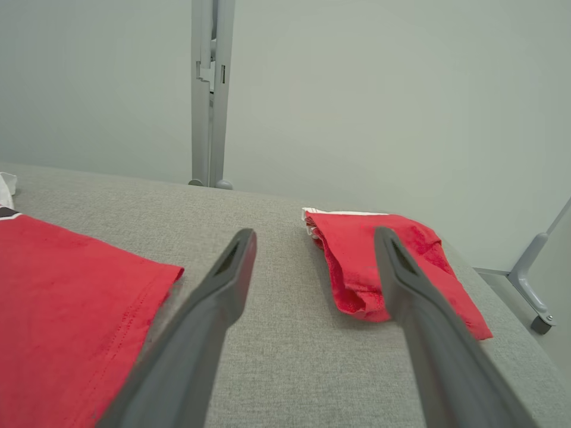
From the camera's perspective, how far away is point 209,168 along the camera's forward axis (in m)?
0.736

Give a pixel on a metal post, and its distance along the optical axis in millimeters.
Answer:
(212,88), 645 millimeters

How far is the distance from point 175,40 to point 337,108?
361mm

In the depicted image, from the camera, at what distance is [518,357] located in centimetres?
26.2

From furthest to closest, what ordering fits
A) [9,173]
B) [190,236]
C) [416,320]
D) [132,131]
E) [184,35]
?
[132,131] → [184,35] → [9,173] → [190,236] → [416,320]

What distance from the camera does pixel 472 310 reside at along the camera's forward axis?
0.256m

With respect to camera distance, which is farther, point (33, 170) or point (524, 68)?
point (524, 68)

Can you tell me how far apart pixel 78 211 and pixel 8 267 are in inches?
5.22

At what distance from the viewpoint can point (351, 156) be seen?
72.0 cm

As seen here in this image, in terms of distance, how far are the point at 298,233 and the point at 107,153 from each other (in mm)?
568

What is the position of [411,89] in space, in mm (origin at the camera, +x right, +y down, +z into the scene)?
(284, -280, 640)

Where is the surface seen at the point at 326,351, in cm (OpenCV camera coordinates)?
(3.3, 10.9, 23.1)

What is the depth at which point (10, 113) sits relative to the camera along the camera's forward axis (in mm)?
649

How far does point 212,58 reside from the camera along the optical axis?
2.020ft

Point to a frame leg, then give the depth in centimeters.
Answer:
[535, 298], 83.2 centimeters

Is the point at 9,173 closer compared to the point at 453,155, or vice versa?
the point at 9,173

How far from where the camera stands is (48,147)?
68.9 cm

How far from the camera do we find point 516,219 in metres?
0.806

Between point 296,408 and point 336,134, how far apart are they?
60.2 centimetres
